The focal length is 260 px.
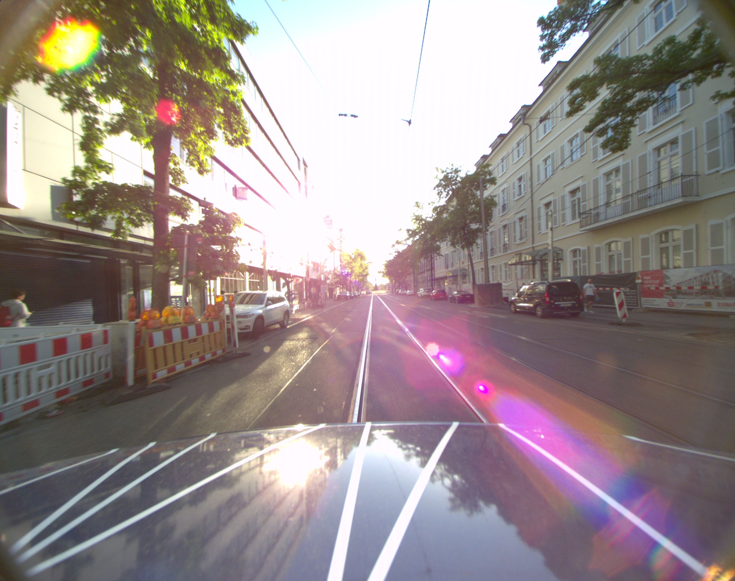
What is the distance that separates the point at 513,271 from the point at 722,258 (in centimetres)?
1527

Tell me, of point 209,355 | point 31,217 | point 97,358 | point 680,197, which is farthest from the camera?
point 680,197

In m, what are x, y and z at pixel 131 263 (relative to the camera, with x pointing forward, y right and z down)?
(9.59, -8.84, -1.10)

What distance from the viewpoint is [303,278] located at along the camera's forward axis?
3469 centimetres

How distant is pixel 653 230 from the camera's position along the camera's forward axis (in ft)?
41.4

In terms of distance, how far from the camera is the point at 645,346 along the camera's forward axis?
6.74 meters

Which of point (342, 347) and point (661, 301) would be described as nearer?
point (342, 347)

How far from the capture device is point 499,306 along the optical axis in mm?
20383

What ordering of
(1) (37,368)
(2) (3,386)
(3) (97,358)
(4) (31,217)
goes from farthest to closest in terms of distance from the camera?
(4) (31,217)
(3) (97,358)
(1) (37,368)
(2) (3,386)

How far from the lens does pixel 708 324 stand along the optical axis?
907cm

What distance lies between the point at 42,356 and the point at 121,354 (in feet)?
2.84

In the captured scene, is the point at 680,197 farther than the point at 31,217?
Yes

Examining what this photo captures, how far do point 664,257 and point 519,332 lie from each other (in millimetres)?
9959

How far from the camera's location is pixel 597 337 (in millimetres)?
8158

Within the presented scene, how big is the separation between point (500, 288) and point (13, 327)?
78.6 ft

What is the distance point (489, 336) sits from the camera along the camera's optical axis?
8.57m

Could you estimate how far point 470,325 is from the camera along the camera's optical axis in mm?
11133

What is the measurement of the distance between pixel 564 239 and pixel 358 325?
16537 mm

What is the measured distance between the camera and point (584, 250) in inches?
655

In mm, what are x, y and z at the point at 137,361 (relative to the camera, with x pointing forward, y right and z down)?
(4295, -3842, 1130)

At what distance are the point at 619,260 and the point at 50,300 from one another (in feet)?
81.5

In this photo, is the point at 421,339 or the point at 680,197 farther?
the point at 680,197

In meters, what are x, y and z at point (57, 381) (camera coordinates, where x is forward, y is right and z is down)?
(3.77, -4.56, 1.28)
